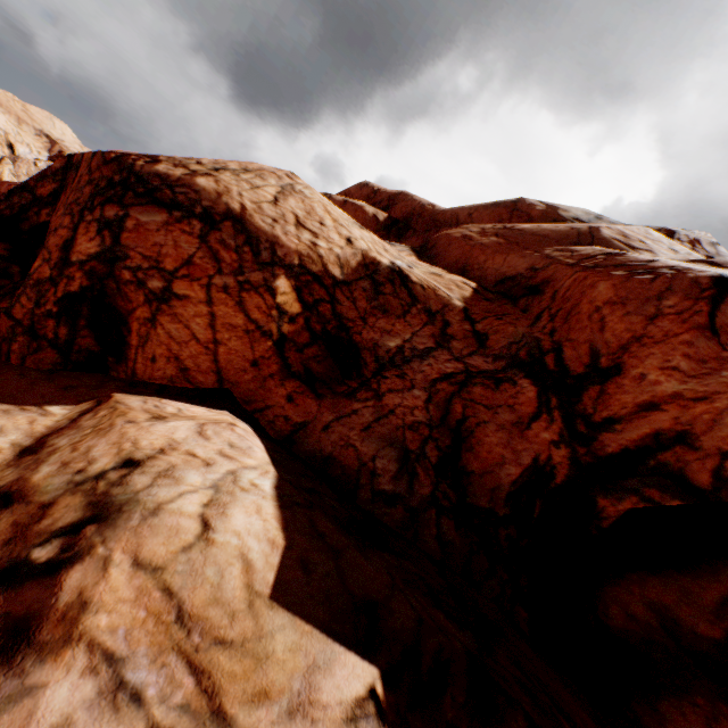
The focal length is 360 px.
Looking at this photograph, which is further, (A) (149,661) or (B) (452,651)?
(B) (452,651)

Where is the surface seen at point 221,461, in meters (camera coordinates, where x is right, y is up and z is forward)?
(-2.16, -1.47, 5.50)

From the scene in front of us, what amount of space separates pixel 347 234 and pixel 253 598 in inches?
341

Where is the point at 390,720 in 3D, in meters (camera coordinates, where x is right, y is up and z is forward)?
(0.26, -3.43, 3.50)

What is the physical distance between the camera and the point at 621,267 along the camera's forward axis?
345 inches

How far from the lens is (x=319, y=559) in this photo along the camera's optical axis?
177 inches

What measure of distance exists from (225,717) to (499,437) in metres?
6.79

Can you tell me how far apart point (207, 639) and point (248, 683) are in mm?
549

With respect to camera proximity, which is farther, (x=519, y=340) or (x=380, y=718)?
(x=519, y=340)

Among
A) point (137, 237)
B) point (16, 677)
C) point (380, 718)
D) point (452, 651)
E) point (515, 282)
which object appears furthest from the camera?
point (515, 282)

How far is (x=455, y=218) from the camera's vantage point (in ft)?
66.2

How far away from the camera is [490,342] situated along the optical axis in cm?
938

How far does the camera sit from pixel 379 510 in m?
7.46

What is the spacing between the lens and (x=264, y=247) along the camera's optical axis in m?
8.66

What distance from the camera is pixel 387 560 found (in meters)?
5.30

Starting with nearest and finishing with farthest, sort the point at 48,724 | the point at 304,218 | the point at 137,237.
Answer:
the point at 48,724 → the point at 137,237 → the point at 304,218

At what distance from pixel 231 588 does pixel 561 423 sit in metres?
7.09

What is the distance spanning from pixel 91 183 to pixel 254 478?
336 inches

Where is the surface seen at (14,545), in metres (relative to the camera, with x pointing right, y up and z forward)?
(-3.74, -1.94, 3.90)

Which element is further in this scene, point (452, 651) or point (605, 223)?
point (605, 223)

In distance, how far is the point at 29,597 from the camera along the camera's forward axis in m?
3.43

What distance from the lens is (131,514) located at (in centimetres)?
420

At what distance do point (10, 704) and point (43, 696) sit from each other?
0.22m
